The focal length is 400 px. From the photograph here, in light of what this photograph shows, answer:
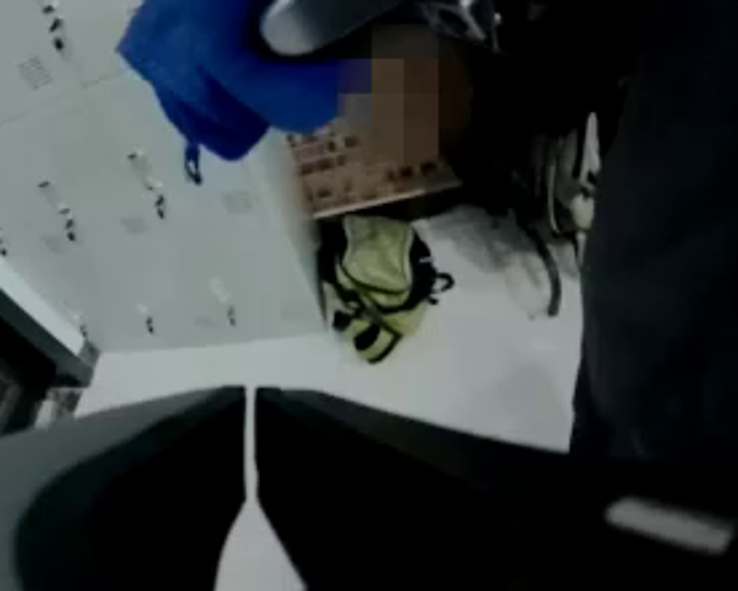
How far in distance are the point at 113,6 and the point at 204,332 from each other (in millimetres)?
804

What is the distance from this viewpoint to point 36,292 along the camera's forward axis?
2.897ft

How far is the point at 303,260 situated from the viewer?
0.873 m

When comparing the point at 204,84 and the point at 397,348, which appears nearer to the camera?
the point at 204,84

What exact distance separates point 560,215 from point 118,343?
123.7 centimetres

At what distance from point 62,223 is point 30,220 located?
0.318 ft

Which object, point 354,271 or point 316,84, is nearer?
point 316,84

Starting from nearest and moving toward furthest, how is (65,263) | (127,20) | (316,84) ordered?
(316,84) → (127,20) → (65,263)

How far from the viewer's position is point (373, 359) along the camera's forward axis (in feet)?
3.645

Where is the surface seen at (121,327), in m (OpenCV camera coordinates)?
(-0.671, 0.115, 0.988)

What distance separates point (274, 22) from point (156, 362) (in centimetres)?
121.6

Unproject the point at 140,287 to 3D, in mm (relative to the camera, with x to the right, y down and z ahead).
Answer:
(-544, -2, 872)

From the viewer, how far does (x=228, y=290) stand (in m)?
0.889

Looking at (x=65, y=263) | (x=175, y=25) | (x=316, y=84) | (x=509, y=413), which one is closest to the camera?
(x=175, y=25)

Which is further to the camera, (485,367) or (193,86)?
(485,367)

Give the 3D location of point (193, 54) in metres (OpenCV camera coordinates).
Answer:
(-0.047, -0.068, 0.092)

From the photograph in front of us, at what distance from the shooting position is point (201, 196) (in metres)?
0.694

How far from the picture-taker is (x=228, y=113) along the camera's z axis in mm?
111

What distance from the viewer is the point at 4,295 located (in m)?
0.807

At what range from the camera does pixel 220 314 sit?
0.952 m

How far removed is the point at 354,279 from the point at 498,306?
0.442 m

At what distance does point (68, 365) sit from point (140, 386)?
24.4 cm

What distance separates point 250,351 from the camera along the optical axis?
1.104m
